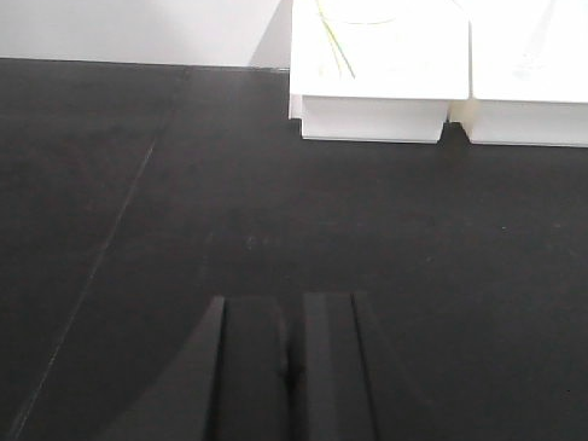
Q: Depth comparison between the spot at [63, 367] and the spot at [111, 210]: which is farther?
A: The more distant is the spot at [111, 210].
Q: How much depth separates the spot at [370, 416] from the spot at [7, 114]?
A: Approximately 50.7 cm.
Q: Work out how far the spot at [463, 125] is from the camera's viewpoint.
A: The depth is 56.9 cm.
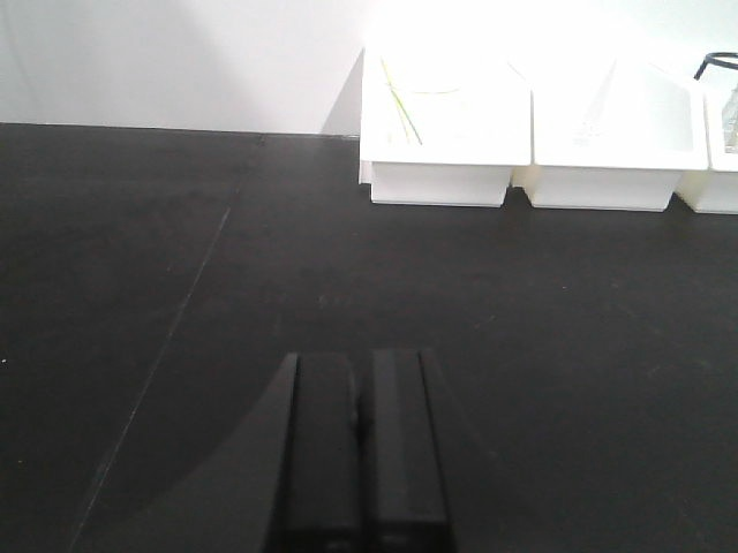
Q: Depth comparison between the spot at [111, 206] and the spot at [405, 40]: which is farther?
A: The more distant is the spot at [405, 40].
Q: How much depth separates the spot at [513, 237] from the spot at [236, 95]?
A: Approximately 21.2 cm.
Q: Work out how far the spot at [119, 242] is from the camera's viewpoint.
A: The depth is 48.6 cm.
